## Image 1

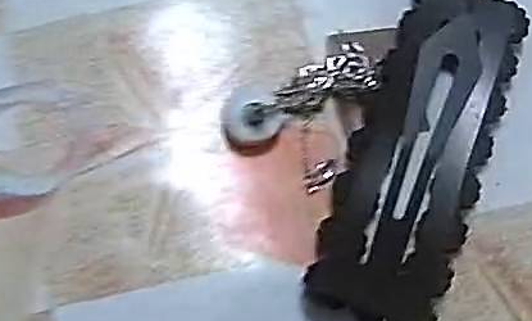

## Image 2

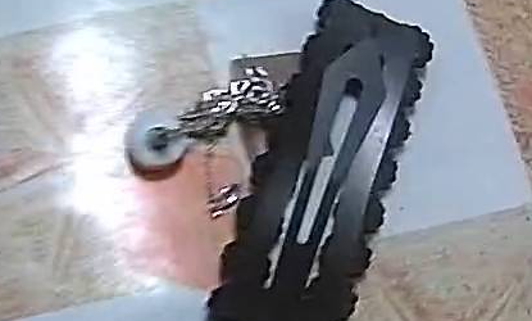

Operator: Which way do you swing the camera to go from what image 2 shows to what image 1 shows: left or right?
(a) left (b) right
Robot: (a)
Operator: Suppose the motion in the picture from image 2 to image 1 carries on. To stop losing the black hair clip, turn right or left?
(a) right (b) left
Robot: (a)
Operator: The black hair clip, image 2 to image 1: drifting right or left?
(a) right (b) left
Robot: (a)
